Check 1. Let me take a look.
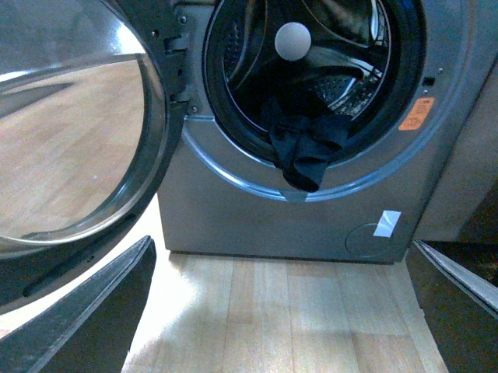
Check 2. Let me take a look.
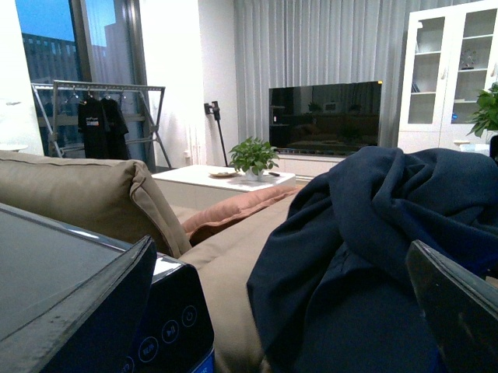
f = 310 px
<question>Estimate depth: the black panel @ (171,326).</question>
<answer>About 25.4 centimeters</answer>
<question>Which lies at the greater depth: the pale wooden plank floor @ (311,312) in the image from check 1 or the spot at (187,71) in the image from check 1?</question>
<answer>The pale wooden plank floor @ (311,312) in the image from check 1</answer>
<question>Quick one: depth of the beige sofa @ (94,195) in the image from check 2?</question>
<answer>About 65.8 centimeters</answer>
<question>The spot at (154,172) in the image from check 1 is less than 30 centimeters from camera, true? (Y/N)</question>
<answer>N</answer>
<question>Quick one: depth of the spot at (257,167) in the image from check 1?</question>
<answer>About 67.2 centimeters</answer>
